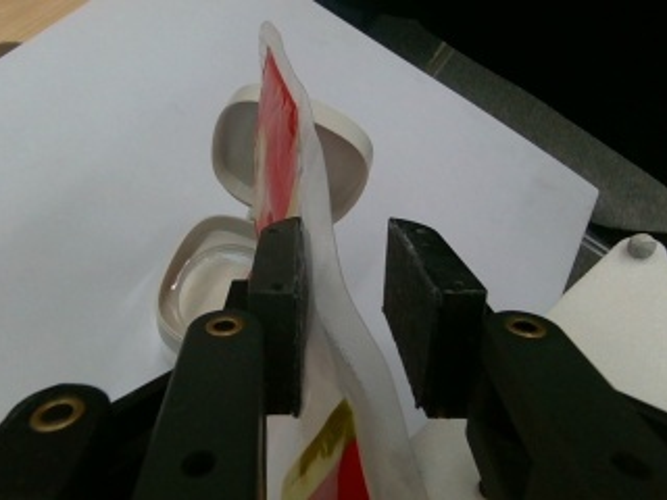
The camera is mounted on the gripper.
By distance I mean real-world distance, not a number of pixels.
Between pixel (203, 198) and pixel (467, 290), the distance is 11.9 inches.
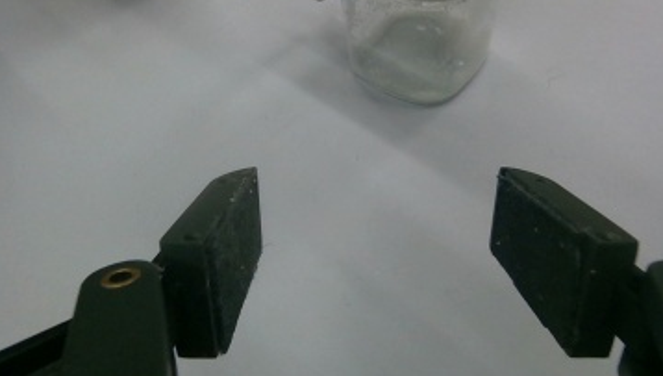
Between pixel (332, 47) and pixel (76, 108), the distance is 6.7 inches.
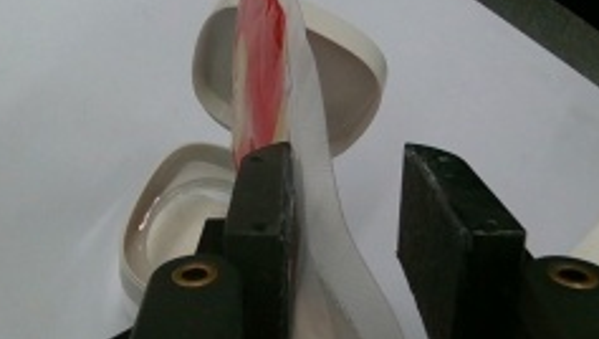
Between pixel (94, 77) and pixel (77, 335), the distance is 6.4 inches.
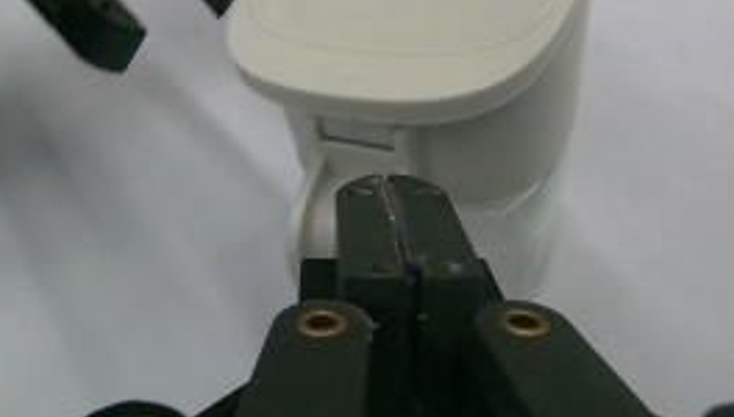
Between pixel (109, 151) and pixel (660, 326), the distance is 9.5 inches.
